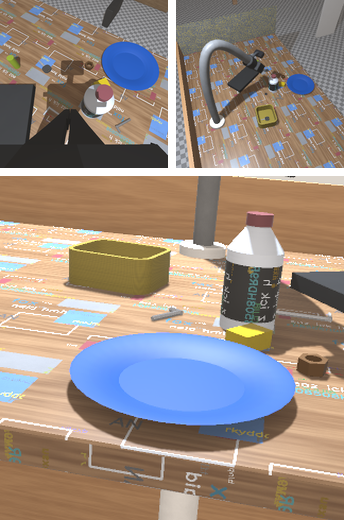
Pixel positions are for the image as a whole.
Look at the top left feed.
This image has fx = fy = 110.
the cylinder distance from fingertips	0.27 meters
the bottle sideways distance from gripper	right 0.05 meters
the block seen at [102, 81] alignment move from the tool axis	right 0.08 meters, then up 0.01 meters
